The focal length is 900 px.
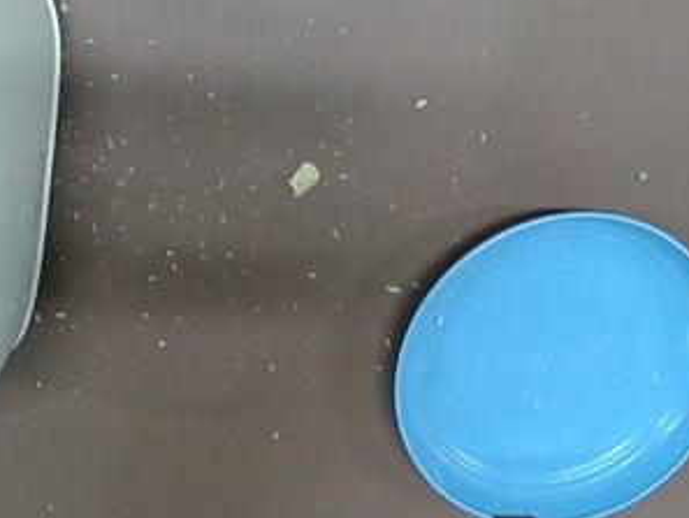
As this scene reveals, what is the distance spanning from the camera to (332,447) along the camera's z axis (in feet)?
1.796

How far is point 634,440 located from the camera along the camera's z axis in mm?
567

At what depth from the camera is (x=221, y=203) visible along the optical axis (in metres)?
0.487

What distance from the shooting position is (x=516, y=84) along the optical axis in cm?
49.0

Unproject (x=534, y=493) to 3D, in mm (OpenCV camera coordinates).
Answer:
(115, 142, 566)

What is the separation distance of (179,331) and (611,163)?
261 millimetres

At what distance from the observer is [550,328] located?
537mm

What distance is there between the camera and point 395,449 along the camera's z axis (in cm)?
55.4

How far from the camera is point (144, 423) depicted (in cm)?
52.3

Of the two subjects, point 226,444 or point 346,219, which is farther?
point 226,444

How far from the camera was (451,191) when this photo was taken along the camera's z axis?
1.656ft

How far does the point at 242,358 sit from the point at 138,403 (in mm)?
66

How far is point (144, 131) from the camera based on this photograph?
1.534 feet

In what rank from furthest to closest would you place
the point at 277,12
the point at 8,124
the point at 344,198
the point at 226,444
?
the point at 226,444 > the point at 344,198 > the point at 277,12 > the point at 8,124

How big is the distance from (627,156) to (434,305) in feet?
0.449

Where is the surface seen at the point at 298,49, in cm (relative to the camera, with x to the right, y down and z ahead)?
(-2.5, -11.0, 46.6)

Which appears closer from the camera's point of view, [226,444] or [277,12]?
[277,12]

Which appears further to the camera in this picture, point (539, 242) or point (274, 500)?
point (274, 500)

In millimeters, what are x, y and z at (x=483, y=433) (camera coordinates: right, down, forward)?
(82, 103, 552)

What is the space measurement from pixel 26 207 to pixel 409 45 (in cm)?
21.4

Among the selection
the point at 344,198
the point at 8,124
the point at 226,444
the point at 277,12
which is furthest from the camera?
the point at 226,444

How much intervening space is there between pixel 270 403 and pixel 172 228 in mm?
120

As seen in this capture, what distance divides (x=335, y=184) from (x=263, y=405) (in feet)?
0.453
